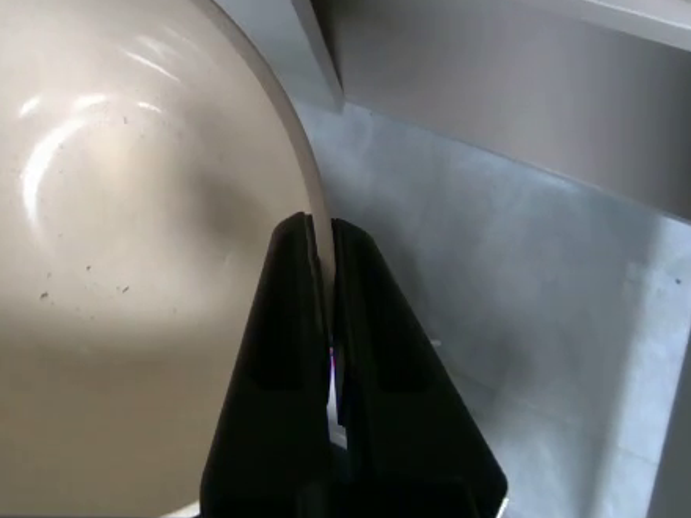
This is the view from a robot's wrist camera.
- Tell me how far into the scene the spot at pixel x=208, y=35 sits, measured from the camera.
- approx. 12.4 centimetres
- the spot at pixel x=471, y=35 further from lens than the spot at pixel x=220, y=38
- yes
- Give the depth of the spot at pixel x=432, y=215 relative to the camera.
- approx. 66.4 centimetres
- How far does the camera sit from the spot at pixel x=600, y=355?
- approx. 63.9 centimetres
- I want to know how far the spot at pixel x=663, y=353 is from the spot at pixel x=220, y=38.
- approx. 65.9 centimetres
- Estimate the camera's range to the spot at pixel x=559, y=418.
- approx. 64.4 centimetres
